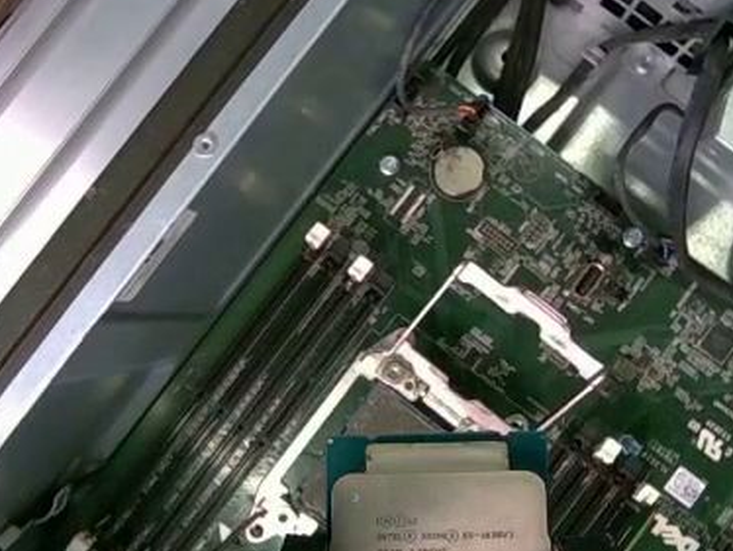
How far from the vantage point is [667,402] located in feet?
0.986

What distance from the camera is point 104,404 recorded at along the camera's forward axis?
10.84 inches

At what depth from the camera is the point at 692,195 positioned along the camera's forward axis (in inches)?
12.41

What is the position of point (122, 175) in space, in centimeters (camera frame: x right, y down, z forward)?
(-5.1, -2.1, 16.4)

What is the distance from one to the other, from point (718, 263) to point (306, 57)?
0.219 metres

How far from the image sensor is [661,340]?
30.2 cm

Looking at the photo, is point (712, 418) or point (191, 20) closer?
point (712, 418)

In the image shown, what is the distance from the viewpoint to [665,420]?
30.0 centimetres

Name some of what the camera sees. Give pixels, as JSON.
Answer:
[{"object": "cpu cover", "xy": [524, 312]}]

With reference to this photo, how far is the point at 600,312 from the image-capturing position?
0.304 m

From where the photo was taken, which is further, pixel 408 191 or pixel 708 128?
pixel 408 191

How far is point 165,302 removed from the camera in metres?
0.242

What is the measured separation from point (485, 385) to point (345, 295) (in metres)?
0.065

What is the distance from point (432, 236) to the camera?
30.9 centimetres

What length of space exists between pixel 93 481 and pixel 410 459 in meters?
0.196

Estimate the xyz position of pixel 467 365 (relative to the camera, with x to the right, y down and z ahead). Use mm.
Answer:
(40, 35, 305)

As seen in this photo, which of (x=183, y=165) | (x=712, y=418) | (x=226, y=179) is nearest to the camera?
(x=183, y=165)

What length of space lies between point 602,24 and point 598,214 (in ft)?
0.277
